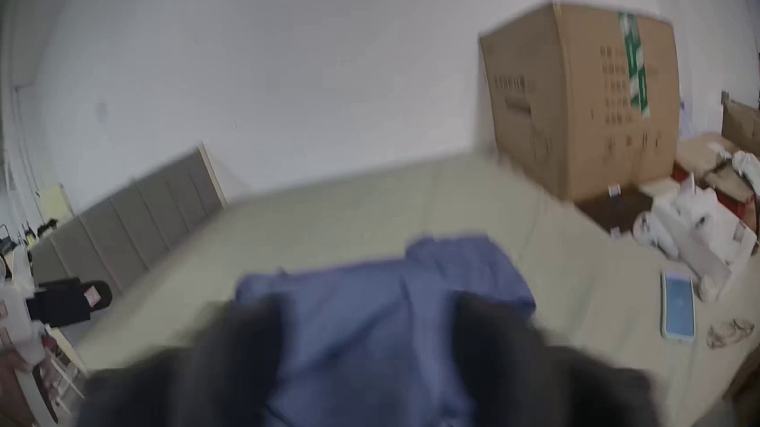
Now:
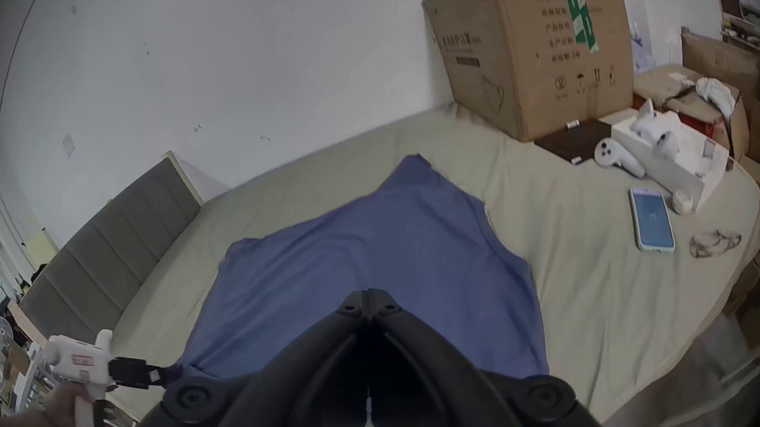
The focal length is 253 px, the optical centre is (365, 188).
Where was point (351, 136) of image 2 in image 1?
[386, 164]
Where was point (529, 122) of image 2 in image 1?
[573, 182]
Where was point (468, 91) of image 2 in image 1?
[513, 137]
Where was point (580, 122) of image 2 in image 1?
[621, 188]
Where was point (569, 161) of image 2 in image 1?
[608, 231]
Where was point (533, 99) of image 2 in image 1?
[581, 159]
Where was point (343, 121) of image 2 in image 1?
[380, 148]
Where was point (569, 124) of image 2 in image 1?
[611, 189]
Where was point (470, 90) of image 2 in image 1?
[515, 137]
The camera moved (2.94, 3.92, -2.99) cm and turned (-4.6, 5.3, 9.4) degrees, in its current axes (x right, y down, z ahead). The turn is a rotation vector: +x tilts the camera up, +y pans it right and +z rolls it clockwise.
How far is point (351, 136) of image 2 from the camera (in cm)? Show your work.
Same point in image 1: (386, 164)
Lens distortion: small
With the camera's turn undone = (386, 164) rotated by (4.6, -5.3, -9.4) degrees = (357, 142)
Disparity in x = 357 - 351 = 6 px, too small to triangulate
Depth by eye: about 121.8 cm
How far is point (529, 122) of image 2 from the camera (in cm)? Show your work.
Same point in image 1: (573, 182)
Lens distortion: too large to triangulate
Depth by eye: about 57.5 cm
